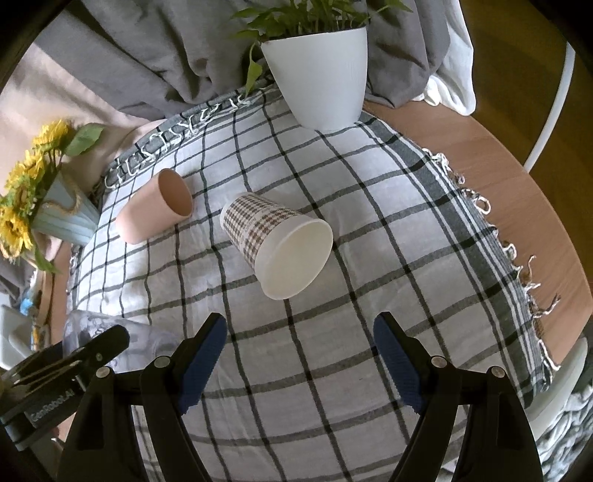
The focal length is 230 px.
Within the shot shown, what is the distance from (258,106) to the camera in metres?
0.361

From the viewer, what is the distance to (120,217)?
241 millimetres

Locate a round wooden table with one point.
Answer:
(519, 193)

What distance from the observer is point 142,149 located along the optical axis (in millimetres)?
355

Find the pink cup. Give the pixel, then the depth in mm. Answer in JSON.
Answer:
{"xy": [155, 211], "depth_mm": 230}

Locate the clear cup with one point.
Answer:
(143, 343)

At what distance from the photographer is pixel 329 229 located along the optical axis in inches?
7.26

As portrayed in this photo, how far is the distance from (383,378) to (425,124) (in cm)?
35.3

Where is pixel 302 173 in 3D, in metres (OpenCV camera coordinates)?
(0.003, -0.098, 0.265)

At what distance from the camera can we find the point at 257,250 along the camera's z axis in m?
0.164

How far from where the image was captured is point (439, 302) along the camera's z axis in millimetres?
173

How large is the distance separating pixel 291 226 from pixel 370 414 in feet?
0.538

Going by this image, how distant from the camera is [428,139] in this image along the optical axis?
262 millimetres

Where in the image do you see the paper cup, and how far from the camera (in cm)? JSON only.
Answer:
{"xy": [278, 246], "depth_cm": 15.5}

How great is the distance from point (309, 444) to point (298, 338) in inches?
3.95

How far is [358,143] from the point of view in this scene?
0.886ft

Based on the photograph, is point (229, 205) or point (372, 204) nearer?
point (229, 205)

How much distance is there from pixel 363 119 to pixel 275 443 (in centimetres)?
41.1

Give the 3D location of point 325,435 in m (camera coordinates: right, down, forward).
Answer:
(0.022, 0.152, 0.146)

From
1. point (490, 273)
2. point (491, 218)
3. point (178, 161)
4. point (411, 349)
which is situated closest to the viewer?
point (411, 349)
